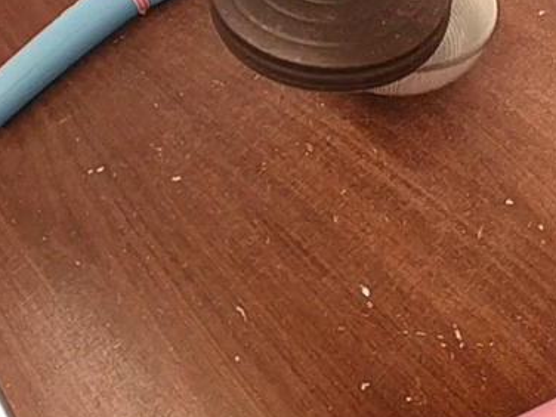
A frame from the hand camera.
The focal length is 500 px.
### Distance of the grey dish seen at column 463, row 12 from the lens? Report lengths in cm. Roughly is fine. Tell me briefly.
23 centimeters, roughly.

### Next: depth of pixel column 164, row 93 minus depth of pixel column 207, row 247. Report lengths in cm. Roughly is fine. Tell me briefly.
5 centimeters more distance.

### distance the grey dish seen at column 463, row 12 and pixel column 221, row 383
Report lengths in cm. Roughly is fine. Tell me briefly.
roughly 22 centimeters

### What distance is there between pixel column 86, row 303 and pixel column 286, row 18? Report lengths in cm. Roughly is fine. Tell me briefly.
Looks like 18 centimeters.

### Seen from the camera, which is farther off, pixel column 145, row 126 or pixel column 132, row 317? Tell me briefly.
Pixel column 145, row 126 lies farther out.

### For my depth test, please say which of pixel column 286, row 18 and pixel column 86, row 303 is the farther object. Tell me briefly.
Probably pixel column 86, row 303.

### Depth estimate for pixel column 221, row 383, please. Report lengths in cm. Roughly is fine. Tell me briefly.
The camera is 23 centimeters from pixel column 221, row 383.

